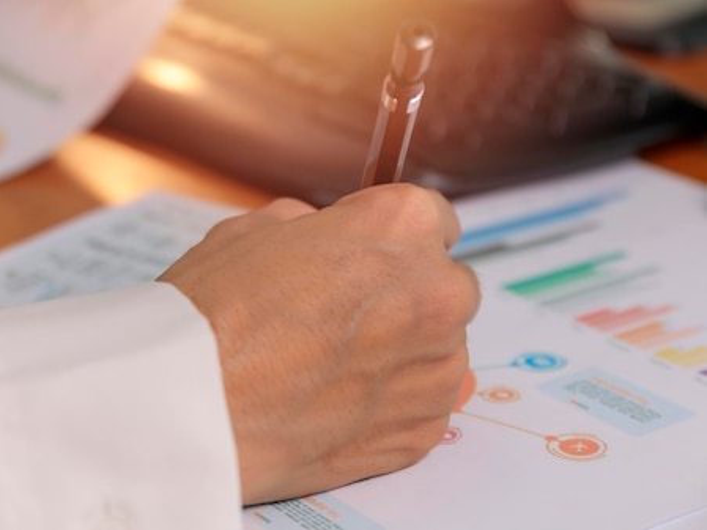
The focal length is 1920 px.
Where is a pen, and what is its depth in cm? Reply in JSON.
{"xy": [399, 103], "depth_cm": 55.1}
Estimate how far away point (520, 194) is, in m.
0.722
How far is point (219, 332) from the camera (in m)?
0.529
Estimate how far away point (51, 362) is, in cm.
51.4
